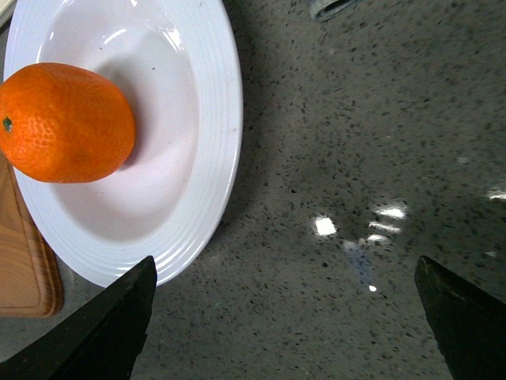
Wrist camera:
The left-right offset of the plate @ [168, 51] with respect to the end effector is 6.0 cm to the left.
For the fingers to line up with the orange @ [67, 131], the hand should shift 10.6 cm to the left.
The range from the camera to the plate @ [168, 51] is 18.8 cm.
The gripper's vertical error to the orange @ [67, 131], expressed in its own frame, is 1.6 cm up.
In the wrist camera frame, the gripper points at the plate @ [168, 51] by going up.
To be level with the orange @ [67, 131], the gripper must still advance 8.3 cm.
